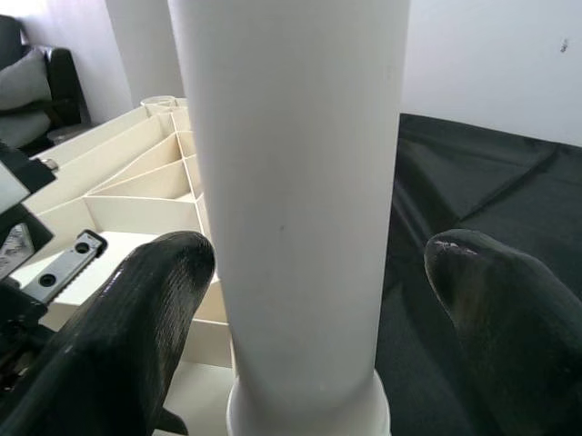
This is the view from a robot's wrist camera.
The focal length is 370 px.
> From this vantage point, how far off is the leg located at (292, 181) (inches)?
2.5 inches
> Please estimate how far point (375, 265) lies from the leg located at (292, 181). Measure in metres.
0.027 metres
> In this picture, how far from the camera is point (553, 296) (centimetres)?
6.4 centimetres
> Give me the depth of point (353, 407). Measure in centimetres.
8.6 centimetres
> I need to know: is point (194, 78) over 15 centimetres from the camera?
nope
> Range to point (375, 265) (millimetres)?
76 millimetres
